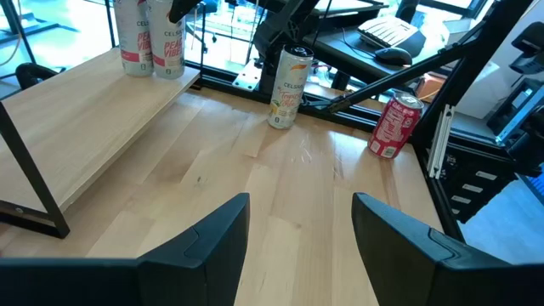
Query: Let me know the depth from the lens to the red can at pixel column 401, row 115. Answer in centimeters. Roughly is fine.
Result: I'd say 49 cm.
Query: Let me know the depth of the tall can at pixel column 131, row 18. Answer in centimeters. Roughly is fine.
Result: I'd say 45 cm.
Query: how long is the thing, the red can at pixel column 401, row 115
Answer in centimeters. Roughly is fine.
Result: I'd say 13 cm.
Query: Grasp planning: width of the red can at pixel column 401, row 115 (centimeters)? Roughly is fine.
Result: It's about 6 cm across.
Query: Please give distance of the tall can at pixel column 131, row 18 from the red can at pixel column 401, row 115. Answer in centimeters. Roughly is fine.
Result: It's about 49 cm.
